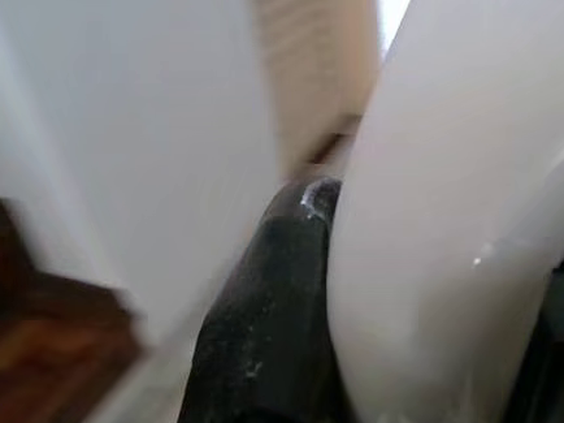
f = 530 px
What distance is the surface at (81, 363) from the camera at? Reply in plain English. The depth is 89 cm.
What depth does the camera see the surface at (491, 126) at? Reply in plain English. That's 8 cm.
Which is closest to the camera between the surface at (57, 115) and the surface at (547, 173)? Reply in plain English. The surface at (547, 173) is nearer.
